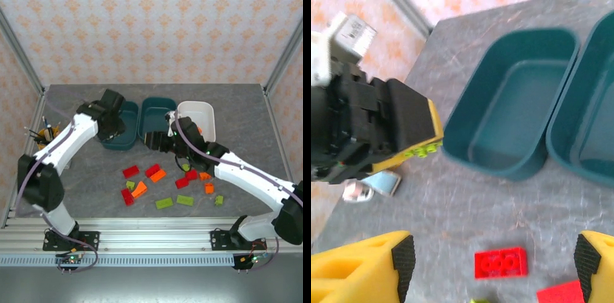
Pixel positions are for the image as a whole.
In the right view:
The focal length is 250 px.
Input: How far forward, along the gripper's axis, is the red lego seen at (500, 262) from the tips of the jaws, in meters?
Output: Approximately 0.141 meters.
